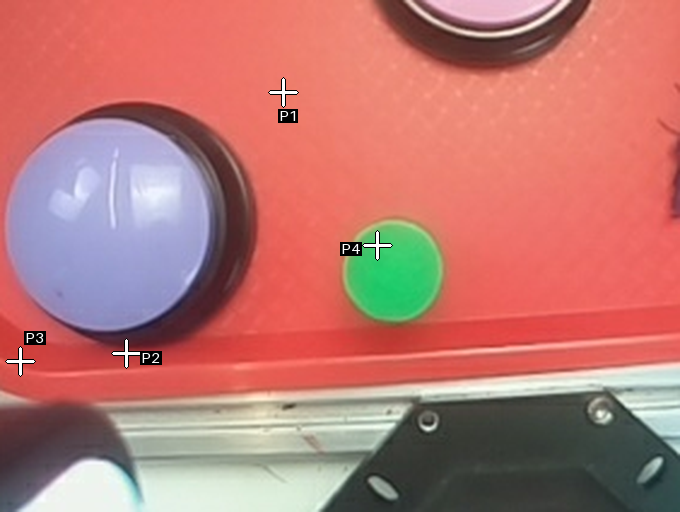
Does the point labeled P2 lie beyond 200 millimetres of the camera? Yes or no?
yes
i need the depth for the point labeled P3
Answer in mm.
303 millimetres
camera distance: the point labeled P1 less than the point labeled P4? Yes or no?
no
